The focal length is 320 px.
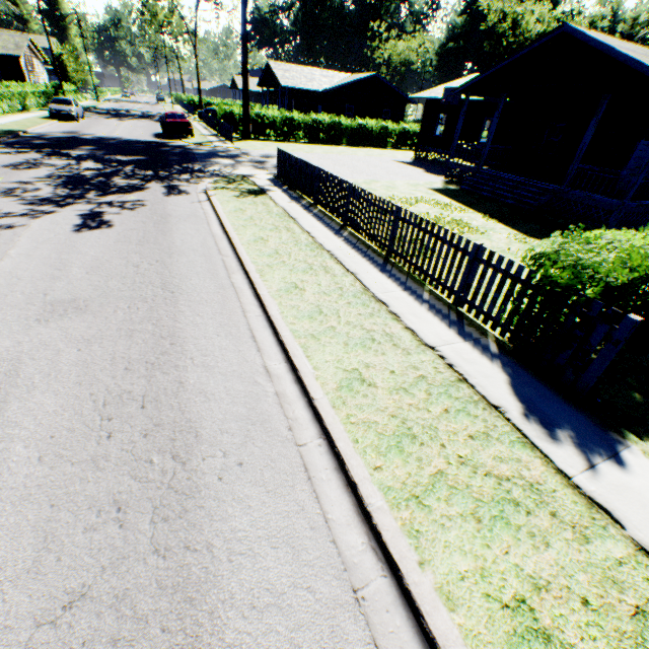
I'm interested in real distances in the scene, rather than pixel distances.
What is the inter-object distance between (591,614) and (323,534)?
2040 mm

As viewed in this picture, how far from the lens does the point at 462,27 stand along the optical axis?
240 ft

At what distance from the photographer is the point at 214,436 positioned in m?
3.47

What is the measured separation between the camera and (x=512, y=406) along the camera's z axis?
13.5 feet

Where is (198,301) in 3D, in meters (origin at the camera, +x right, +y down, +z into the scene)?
(-2.21, -0.40, 5.68)

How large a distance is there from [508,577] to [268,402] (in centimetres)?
275

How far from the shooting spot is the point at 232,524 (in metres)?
2.77

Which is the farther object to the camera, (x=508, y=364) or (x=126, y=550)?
(x=508, y=364)

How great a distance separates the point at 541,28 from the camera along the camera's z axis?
51688mm

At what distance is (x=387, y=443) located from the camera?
136 inches

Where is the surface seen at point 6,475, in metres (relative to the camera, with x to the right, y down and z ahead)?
(-2.86, 1.35, 2.92)

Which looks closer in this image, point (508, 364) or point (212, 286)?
point (508, 364)

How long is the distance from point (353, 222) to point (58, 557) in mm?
8985

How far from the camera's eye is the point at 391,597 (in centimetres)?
246

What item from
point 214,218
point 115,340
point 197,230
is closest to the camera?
point 115,340

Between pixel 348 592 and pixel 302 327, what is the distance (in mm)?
3382

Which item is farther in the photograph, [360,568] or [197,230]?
[197,230]

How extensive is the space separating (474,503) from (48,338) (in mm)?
5619

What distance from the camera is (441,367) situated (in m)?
4.62

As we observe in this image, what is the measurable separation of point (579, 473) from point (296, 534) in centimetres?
299

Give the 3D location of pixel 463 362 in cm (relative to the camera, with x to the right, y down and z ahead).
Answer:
(205, 56, 478)

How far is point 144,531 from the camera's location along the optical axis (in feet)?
8.71

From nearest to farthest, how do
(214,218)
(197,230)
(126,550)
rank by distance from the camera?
(126,550), (197,230), (214,218)
